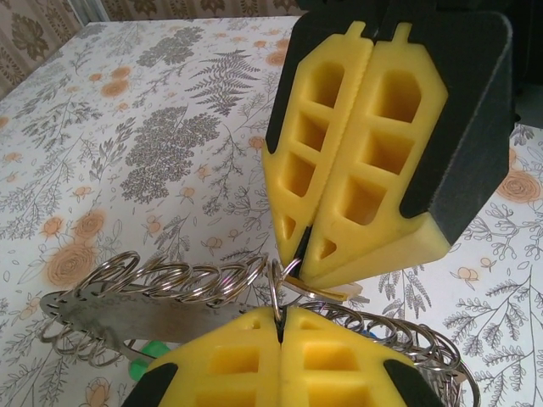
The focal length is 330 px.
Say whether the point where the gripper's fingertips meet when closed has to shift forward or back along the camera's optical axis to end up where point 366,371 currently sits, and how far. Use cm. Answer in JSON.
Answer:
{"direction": "back", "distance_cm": 3.3}

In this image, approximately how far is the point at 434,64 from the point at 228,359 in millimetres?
75

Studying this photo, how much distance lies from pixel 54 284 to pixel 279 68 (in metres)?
0.36

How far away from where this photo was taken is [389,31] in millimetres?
70

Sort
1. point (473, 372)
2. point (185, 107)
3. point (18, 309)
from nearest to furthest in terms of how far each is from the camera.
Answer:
1. point (473, 372)
2. point (18, 309)
3. point (185, 107)

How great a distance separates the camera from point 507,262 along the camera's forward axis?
0.25m

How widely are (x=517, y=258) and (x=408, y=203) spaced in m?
0.24

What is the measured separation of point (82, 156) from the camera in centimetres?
38.1

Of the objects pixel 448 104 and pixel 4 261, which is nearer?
pixel 448 104

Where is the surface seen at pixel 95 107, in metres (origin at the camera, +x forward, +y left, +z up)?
(0.442, 0.241, 0.131)

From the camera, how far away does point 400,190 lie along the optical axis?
6.9 cm

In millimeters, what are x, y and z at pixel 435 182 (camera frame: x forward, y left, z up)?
(64, -31, 4)

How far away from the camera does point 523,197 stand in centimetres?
28.2

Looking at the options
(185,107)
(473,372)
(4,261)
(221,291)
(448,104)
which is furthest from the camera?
(185,107)

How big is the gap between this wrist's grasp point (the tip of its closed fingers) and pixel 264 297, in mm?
161

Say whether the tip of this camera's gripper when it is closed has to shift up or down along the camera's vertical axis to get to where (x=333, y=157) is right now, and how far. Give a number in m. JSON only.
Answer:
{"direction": "up", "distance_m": 0.046}

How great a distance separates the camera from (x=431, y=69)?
0.211 feet

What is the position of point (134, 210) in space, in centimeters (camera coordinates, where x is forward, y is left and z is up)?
(32.1, 13.6, -0.7)

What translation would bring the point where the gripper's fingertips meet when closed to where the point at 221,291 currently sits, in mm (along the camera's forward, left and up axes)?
(9, 18, 7)

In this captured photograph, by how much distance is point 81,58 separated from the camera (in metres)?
0.54

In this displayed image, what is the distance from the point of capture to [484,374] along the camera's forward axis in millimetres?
205

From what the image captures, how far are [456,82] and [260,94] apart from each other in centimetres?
37.8

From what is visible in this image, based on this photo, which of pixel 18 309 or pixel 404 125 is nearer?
pixel 404 125

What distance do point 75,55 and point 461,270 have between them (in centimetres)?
63.2

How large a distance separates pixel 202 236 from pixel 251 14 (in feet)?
1.65

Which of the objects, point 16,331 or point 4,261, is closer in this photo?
point 16,331

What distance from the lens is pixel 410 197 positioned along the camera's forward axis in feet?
0.22
